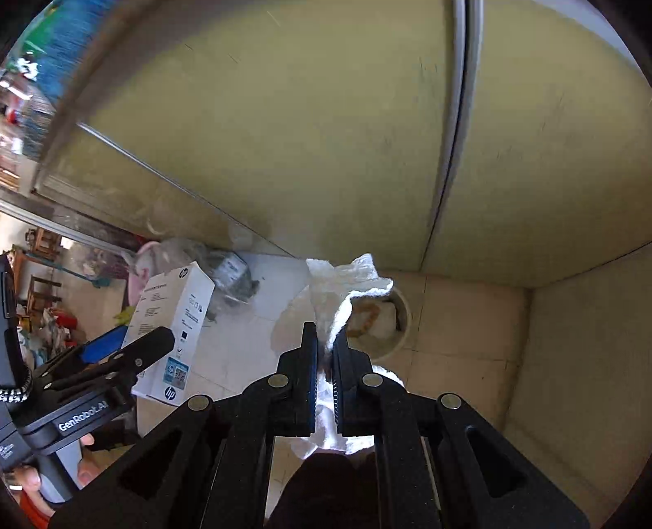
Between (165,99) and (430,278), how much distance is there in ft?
2.091

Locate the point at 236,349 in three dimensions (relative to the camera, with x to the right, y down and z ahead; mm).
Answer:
(-290, 276, 746)

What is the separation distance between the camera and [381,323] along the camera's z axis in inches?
23.00

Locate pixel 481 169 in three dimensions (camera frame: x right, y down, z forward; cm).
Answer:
(11.7, -7.1, 15.3)

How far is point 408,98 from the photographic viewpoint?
0.112m

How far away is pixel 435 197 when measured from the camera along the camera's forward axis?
21.5cm

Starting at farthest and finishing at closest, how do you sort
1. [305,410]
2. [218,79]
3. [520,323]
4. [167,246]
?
[167,246], [520,323], [218,79], [305,410]

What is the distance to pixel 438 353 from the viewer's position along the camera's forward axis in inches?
22.28

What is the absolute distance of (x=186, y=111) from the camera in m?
0.140

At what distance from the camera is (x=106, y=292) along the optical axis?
1.047 meters

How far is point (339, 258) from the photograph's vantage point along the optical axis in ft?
1.953

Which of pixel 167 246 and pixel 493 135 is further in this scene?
pixel 167 246

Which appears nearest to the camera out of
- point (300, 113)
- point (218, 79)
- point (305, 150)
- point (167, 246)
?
point (218, 79)

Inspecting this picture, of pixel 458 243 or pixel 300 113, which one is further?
pixel 458 243

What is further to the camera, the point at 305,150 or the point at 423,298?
the point at 423,298

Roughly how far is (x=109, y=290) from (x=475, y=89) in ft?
5.345

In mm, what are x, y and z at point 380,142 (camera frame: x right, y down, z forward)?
(39, -85, 159)

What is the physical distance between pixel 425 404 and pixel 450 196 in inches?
7.67

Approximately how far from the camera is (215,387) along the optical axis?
29.23 inches

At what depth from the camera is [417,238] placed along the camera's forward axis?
1.114ft

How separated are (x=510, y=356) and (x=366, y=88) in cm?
69.3

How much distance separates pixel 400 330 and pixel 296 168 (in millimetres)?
427

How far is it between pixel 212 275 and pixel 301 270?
0.262 meters
